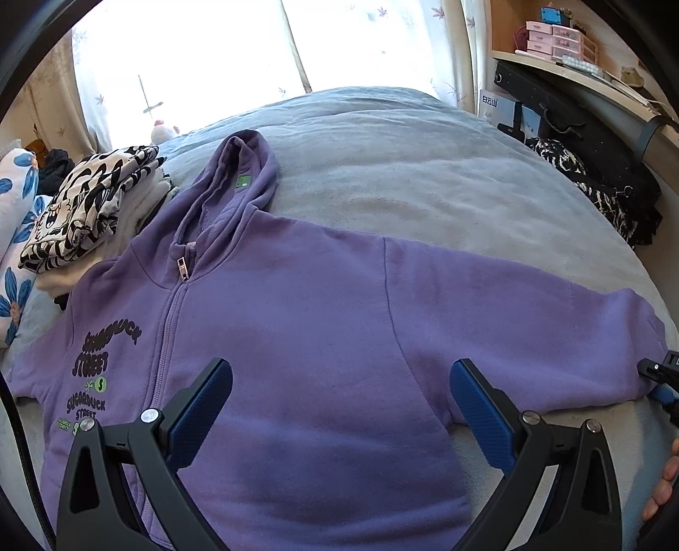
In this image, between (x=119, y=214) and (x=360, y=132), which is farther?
(x=360, y=132)

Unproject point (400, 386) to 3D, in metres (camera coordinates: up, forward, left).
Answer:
(-0.068, 0.168, -0.043)

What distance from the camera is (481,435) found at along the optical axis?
0.241ft

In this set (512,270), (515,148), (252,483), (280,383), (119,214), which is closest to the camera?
(252,483)

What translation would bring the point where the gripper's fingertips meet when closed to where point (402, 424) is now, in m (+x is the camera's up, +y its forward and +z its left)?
(-0.055, 0.020, -0.042)

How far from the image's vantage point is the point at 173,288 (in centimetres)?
26.6

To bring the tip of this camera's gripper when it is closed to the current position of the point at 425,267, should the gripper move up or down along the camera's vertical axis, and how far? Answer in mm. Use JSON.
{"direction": "up", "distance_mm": 54}

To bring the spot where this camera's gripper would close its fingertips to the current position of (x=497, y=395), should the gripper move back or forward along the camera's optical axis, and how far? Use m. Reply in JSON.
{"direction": "back", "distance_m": 0.055}

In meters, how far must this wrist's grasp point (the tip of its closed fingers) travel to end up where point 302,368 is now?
0.070

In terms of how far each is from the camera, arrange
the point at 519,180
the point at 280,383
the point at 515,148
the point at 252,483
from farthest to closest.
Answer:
the point at 515,148 → the point at 519,180 → the point at 280,383 → the point at 252,483

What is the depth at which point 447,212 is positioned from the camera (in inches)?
11.93

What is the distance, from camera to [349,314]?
0.216 meters

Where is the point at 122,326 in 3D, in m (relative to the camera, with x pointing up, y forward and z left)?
(-0.047, 0.235, 0.262)

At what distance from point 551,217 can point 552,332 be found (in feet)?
0.695

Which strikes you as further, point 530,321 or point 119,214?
point 119,214

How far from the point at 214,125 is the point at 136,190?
2.128 feet

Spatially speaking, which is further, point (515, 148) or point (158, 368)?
point (515, 148)

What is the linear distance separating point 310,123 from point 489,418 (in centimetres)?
68.5

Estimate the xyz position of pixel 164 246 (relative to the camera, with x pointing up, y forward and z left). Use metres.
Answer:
(0.057, 0.301, 0.239)

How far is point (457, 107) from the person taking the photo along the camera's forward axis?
83.7 centimetres

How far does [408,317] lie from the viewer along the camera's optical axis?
20.5 cm

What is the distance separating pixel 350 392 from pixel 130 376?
0.739 ft

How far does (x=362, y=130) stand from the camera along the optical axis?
499mm

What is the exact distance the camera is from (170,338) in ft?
0.729

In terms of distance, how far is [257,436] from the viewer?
15.8 cm

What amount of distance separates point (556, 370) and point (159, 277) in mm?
431

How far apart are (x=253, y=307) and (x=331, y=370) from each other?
0.097m
